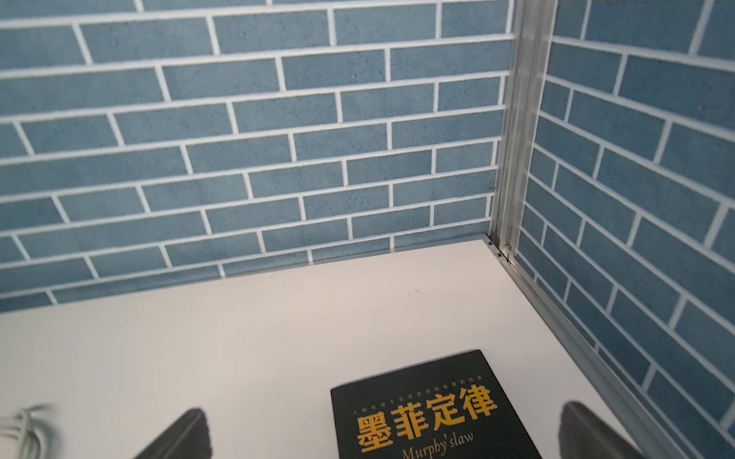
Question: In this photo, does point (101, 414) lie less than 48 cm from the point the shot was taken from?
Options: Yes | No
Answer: Yes

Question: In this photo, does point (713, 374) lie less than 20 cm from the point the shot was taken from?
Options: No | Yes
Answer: No

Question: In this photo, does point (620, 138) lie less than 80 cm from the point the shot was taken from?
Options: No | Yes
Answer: Yes

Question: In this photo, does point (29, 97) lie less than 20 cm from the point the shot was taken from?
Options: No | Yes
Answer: No

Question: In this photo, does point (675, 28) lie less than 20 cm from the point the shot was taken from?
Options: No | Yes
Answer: No

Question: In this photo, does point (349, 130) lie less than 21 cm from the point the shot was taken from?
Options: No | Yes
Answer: No

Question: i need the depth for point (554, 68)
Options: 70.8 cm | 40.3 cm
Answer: 40.3 cm

